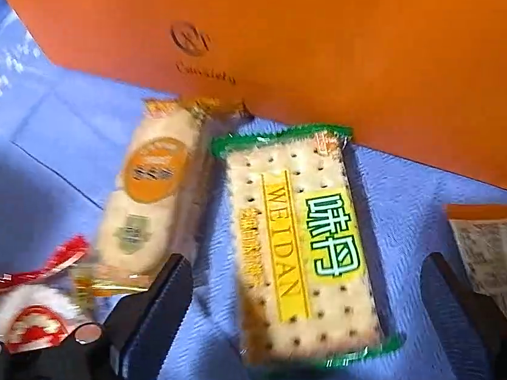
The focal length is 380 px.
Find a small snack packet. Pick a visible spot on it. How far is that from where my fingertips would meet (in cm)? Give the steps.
Where the fingertips would meet: at (311, 263), depth ≈ 12.9 cm
Small snack packet: at (307, 307), depth ≈ 12.4 cm
Forward = object depth - fingertip depth = 12.4 - 12.9 = -0.5 cm
Right of the fingertips ≈ -0.1 cm
Down from the fingertips ≈ 1.5 cm
Distance = √(forward² + right² + down²) = √((-0.5)² + (-0.1)² + 1.5²) = 1.6 cm
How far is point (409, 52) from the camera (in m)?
0.111
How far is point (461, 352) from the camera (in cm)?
8.0
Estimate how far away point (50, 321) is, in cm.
12.3
